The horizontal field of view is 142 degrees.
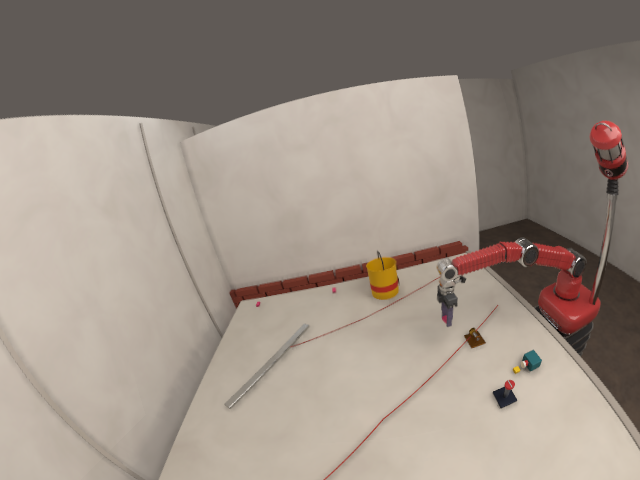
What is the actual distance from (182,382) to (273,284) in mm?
1121

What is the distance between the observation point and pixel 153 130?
1458 mm

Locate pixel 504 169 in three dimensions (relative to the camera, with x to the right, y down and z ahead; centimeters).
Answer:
(300.0, -114.6, 334.3)

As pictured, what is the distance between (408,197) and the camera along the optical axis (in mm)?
1920

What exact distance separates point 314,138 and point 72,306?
1.795 m

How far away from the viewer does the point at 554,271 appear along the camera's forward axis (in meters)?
2.165

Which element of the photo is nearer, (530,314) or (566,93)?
(530,314)

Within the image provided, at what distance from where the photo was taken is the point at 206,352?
5.280 ft

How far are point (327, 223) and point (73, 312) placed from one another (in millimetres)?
1763

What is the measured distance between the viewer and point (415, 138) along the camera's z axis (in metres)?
1.758

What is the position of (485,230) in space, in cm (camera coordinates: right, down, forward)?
(274.8, -15.8, 367.9)

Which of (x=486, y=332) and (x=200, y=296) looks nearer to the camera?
(x=486, y=332)

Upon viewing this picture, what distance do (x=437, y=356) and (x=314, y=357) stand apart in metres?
0.631

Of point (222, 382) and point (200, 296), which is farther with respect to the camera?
point (200, 296)

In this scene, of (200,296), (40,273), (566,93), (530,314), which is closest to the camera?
(40,273)

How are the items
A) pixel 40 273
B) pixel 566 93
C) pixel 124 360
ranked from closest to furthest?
1. pixel 40 273
2. pixel 124 360
3. pixel 566 93

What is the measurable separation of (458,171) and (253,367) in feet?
6.642

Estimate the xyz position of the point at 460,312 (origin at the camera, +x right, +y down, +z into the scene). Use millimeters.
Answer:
(792, 409, 1268)

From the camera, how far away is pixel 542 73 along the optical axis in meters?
2.107

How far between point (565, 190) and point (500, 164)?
117.4 centimetres

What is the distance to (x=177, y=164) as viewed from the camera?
1745mm

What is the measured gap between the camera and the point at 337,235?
6.712ft

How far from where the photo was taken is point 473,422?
67.3cm
